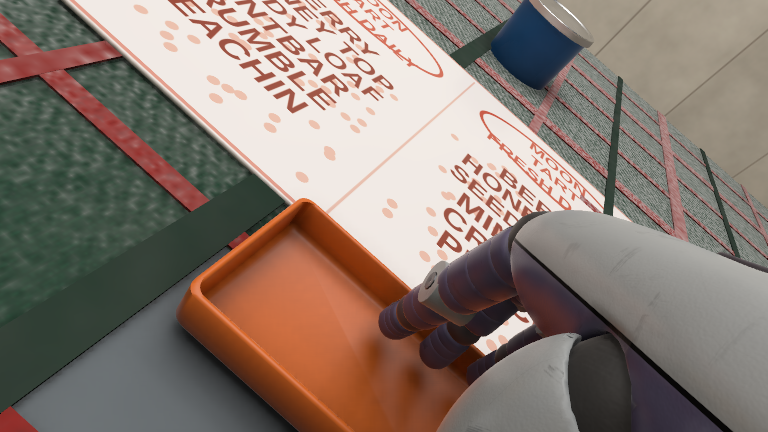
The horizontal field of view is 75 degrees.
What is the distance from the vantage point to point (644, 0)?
152.7cm

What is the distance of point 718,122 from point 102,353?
6.110 feet

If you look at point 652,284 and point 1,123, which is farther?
point 1,123

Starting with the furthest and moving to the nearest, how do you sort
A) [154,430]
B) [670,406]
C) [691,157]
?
[691,157] > [154,430] > [670,406]

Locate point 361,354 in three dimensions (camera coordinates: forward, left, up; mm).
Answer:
(221, 10, -61)

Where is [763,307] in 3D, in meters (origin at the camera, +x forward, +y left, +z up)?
(0.063, -0.047, -0.011)

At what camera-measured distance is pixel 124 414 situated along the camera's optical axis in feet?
0.536

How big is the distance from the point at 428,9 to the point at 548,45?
0.150m

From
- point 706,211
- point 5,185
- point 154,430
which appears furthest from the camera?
point 706,211

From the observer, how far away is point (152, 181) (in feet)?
0.744

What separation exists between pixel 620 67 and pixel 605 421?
1.802 metres

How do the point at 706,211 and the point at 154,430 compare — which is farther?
the point at 706,211

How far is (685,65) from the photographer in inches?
61.36

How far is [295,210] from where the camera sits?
229 mm

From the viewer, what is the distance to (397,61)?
44.9cm

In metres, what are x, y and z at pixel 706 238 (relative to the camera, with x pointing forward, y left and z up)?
(0.650, -0.418, -0.029)

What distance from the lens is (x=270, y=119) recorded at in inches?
11.64

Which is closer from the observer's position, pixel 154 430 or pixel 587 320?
pixel 587 320

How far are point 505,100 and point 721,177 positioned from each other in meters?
0.650

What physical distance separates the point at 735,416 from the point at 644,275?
29mm

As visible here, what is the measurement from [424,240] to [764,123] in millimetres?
1711

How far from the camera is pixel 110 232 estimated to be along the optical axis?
0.200 meters

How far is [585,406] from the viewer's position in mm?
73
